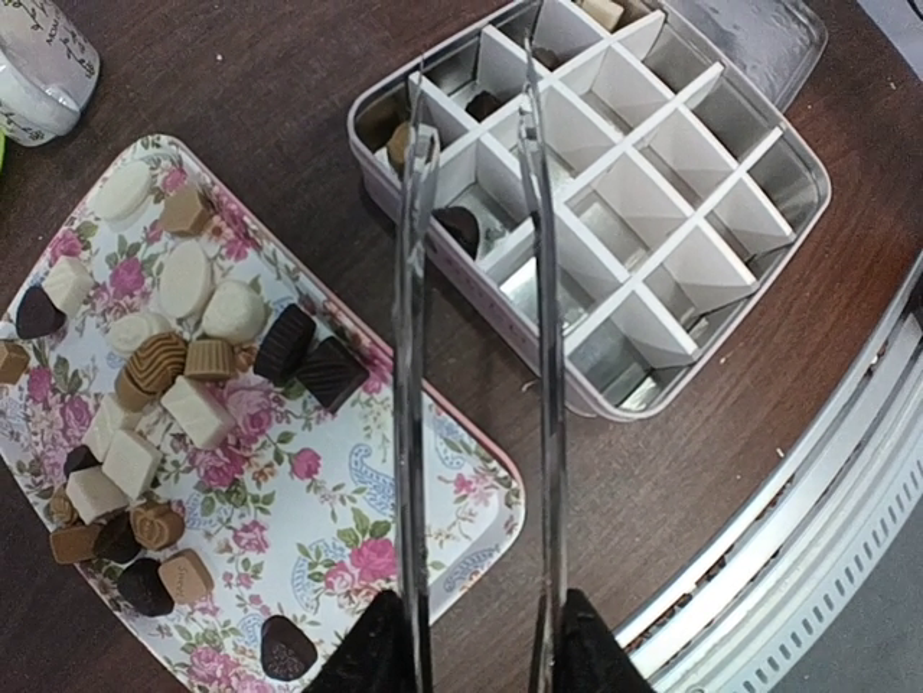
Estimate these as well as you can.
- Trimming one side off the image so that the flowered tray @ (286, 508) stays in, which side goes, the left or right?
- Right.
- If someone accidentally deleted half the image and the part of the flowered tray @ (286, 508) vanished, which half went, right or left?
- Left.
